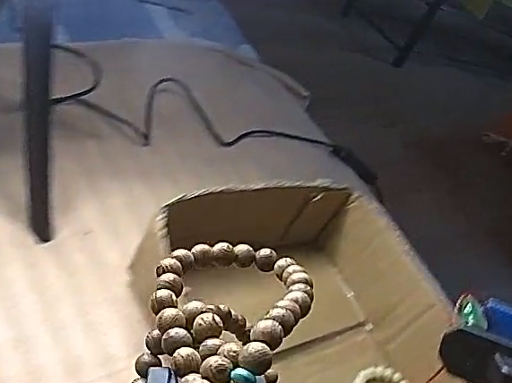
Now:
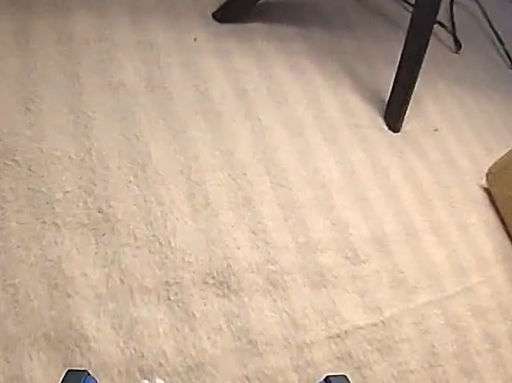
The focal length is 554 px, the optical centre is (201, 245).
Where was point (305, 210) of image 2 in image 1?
out of view
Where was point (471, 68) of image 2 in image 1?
[163, 157]
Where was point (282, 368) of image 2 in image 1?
out of view
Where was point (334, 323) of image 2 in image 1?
out of view
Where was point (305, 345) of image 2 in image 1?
out of view
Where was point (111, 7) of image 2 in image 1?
out of view
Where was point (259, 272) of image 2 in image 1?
out of view
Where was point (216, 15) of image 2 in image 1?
out of view
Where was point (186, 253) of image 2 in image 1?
out of view
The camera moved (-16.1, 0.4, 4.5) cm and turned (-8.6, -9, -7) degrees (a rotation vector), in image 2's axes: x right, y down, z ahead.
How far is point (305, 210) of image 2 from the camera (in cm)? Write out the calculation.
Same point in image 1: out of view, so can't triangulate
Estimated depth ≈ 25.1 cm
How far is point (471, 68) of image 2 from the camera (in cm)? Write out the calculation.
Same point in image 1: (163, 157)
Lens distortion: too large to triangulate
Estimated depth ≈ 37.7 cm
